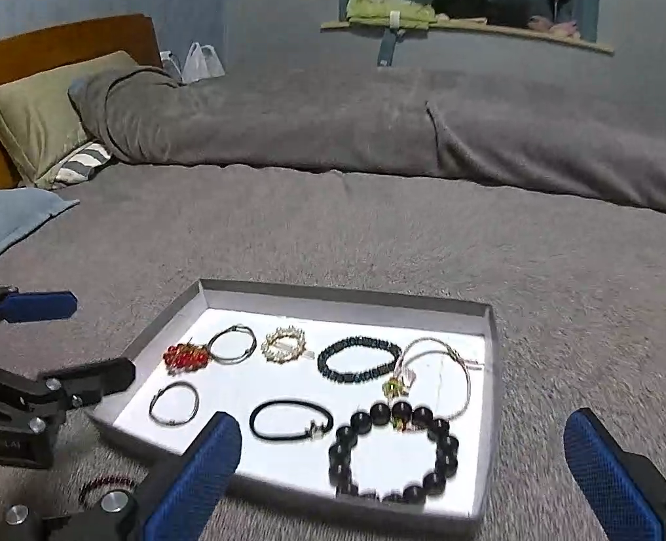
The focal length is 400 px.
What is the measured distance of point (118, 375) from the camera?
16.9cm

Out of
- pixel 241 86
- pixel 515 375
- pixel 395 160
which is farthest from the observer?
pixel 241 86

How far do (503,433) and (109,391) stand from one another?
9.46 inches

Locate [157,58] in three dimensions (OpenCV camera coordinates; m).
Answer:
(-0.862, -0.999, 1.591)

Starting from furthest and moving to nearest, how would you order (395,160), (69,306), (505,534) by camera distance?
(395,160) > (69,306) > (505,534)

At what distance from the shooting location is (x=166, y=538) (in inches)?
2.50

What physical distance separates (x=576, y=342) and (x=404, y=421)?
179 millimetres

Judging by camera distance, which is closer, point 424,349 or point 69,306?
point 69,306

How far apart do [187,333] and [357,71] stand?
110.7 centimetres

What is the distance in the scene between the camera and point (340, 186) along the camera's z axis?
2.252 ft

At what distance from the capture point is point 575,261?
0.42 meters

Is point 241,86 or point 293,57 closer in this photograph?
point 241,86

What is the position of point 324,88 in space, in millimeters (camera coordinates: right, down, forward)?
(-41, -540, 1115)

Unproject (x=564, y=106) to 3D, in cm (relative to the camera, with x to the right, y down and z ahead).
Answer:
(62.7, -48.2, 93.4)

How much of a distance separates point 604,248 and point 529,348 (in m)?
0.25

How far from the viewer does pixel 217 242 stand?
0.55 m

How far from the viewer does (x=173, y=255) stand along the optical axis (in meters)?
0.53

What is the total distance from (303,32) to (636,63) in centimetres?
188.7

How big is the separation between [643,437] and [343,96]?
0.97m

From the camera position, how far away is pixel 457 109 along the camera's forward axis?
712mm

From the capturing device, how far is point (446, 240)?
0.49m

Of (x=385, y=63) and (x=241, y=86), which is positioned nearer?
(x=241, y=86)

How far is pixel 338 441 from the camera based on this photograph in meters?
0.24
